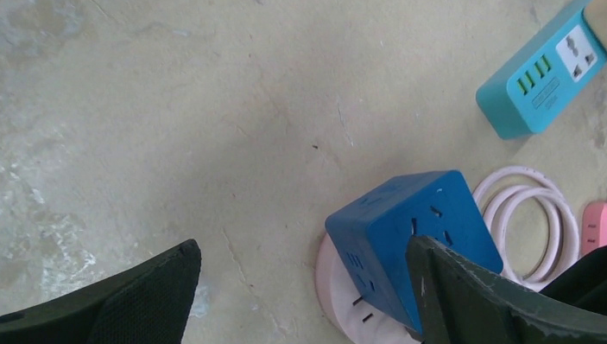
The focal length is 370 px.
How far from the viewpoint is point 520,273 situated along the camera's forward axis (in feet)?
0.939

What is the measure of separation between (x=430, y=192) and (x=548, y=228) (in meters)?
0.201

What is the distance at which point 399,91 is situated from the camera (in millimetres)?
267

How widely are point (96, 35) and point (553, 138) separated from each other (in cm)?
34.7

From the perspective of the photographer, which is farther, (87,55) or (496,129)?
(496,129)

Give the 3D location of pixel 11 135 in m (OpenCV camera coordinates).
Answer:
(-0.153, -0.019, 0.205)

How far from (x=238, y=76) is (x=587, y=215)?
12.36 inches

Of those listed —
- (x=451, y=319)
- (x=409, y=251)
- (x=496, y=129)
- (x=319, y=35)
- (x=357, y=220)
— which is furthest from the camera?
(x=496, y=129)

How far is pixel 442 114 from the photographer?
0.276 meters

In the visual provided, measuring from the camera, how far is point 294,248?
24.1 cm

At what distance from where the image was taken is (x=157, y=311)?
10.9 cm

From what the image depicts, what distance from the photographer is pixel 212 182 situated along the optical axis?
0.230 m

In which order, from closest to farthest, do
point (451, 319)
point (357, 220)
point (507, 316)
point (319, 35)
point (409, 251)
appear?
point (507, 316)
point (451, 319)
point (409, 251)
point (357, 220)
point (319, 35)

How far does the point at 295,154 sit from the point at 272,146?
0.63 inches

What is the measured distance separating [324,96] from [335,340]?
16.5 centimetres

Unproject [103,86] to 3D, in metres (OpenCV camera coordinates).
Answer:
(-0.113, -0.048, 0.218)

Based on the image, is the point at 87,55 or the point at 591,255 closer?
the point at 591,255

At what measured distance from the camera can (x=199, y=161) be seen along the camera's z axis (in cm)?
22.9

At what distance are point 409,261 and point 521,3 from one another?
0.275 metres

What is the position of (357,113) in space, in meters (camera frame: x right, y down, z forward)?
(0.038, -0.040, 0.257)

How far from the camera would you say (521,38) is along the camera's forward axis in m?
0.299

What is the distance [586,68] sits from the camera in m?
0.277

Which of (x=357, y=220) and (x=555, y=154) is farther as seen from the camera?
(x=555, y=154)
